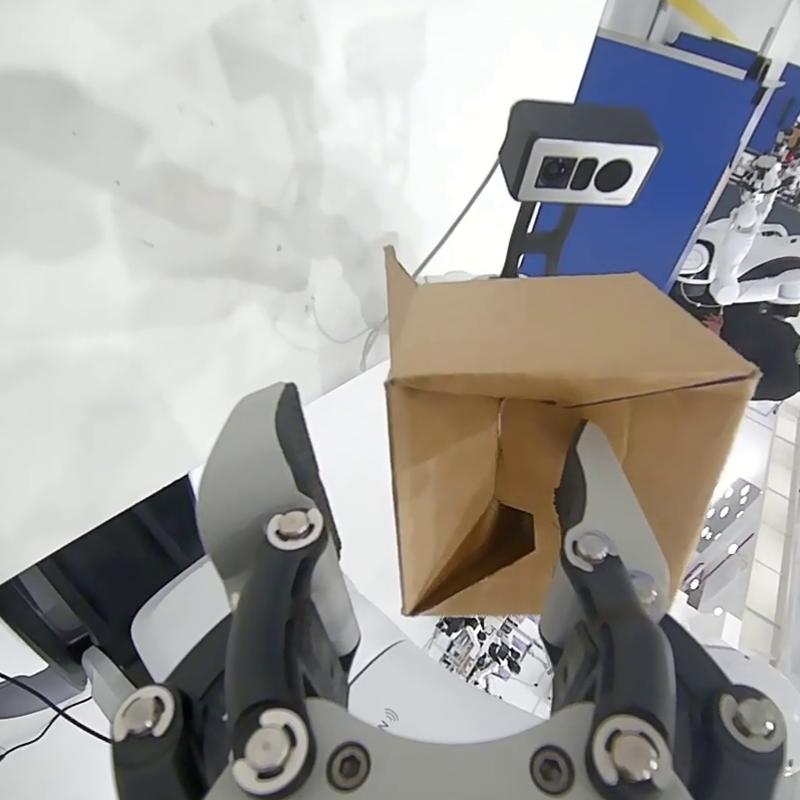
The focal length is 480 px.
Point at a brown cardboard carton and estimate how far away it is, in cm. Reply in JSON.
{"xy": [496, 364], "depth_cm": 11.7}
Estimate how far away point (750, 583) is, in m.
5.848
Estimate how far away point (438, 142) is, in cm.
36.0
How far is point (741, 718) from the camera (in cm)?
6.9
